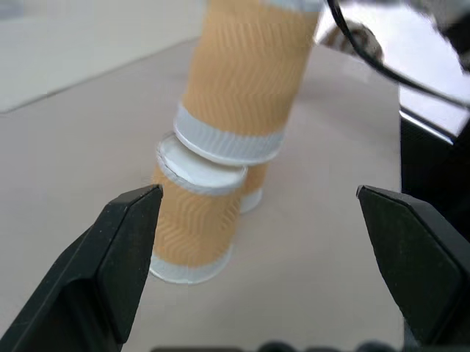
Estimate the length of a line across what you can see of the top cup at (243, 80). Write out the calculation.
Real span ≈ 5.9 cm
Edge pixels: (191, 64), (295, 96)
Span in the image = √((295 − 191)² + (96 − 64)²) = 109 px
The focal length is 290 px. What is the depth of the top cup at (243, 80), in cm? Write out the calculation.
Depth = focal length × real span ÷ span in the image = 290 × 5.9 ÷ 109 = 15.7 cm
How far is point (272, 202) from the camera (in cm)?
27.4
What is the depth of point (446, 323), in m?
0.062
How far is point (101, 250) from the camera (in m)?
0.062
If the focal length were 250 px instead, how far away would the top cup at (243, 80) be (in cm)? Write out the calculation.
Depth = focal length × real span ÷ span in the image = 250 × 5.9 ÷ 109 = 13.5 cm
